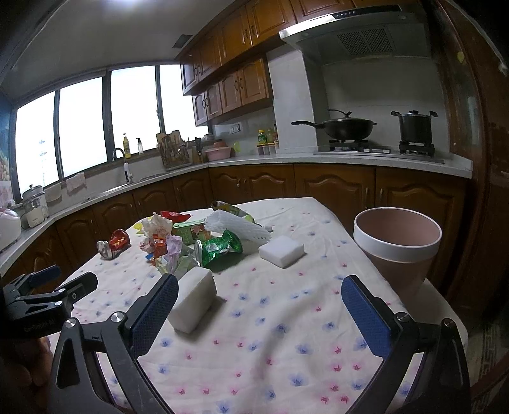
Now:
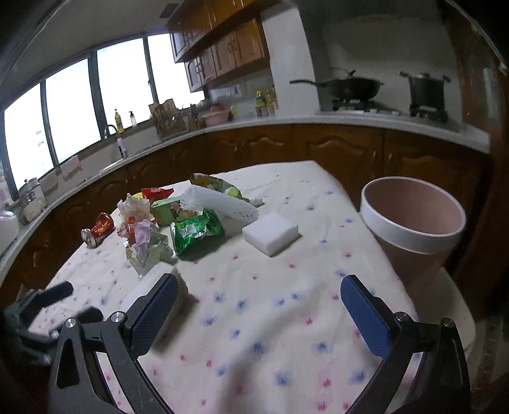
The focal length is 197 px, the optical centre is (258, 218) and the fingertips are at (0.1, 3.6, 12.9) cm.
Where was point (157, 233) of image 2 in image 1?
[186, 247]
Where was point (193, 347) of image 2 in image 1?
[224, 334]
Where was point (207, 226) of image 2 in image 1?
[230, 244]
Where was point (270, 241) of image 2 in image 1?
[282, 256]
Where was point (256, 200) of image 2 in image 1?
[266, 227]
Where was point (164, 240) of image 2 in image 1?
[192, 253]
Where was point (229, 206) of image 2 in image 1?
[247, 229]
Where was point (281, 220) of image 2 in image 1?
[289, 241]
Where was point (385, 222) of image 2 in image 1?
[373, 240]
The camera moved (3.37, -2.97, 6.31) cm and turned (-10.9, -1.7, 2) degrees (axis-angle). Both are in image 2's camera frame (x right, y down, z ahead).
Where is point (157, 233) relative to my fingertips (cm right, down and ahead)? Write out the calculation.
Match in image 1: (186, 247)
Lens distortion: too large to triangulate
Estimated depth ≈ 24.6 cm
Right of the camera ≈ -13.9 cm
Down from the camera ≈ 2.0 cm
From the fingertips = (right, down, depth) − fingertips = (-13.9, 2.0, 24.6) − (0.1, 3.6, 12.9) = (-14.0, -1.6, 11.7) cm
If I closed now, would that point be between the fingertips? no
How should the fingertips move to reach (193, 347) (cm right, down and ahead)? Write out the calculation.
Match in image 1: (224, 334)
Lens distortion: too large to triangulate
Estimated depth ≈ 14.7 cm
Right of the camera ≈ -6.1 cm
Down from the camera ≈ 12.0 cm
From the fingertips = (right, down, depth) − fingertips = (-6.1, 12.0, 14.7) − (0.1, 3.6, 12.9) = (-6.2, 8.4, 1.8) cm
If I closed now, would that point be between the fingertips? no
